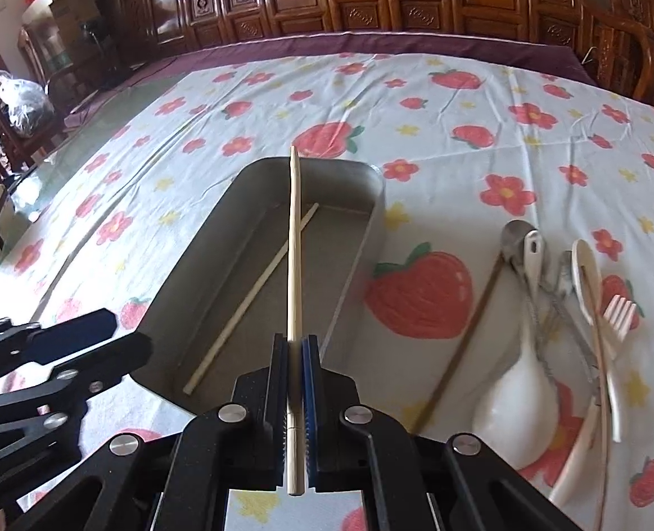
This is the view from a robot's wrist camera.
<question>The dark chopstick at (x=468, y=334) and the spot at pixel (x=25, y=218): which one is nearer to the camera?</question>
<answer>The dark chopstick at (x=468, y=334).</answer>
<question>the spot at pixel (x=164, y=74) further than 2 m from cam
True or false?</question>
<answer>False.</answer>
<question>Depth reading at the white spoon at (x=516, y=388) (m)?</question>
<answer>~0.165 m.</answer>
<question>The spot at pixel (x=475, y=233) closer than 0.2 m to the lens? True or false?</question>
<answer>False.</answer>
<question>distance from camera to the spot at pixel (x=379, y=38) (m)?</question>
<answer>~0.918 m.</answer>
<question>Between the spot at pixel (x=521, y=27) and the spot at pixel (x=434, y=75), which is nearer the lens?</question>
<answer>The spot at pixel (x=434, y=75).</answer>
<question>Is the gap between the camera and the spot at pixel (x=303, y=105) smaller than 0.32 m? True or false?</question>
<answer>False.</answer>
